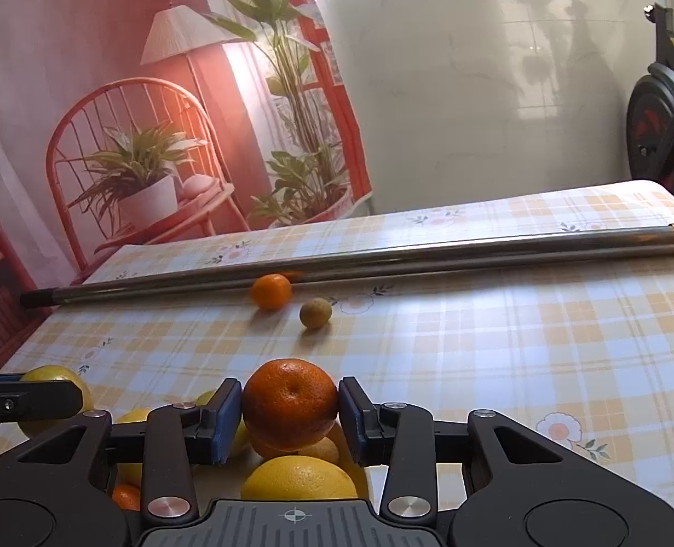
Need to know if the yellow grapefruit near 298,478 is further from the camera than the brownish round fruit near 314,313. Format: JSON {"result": false}
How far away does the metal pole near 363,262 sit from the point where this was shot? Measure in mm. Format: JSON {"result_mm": 397}
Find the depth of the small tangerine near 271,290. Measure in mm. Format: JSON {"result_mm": 393}
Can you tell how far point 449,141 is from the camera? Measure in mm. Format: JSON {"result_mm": 1355}
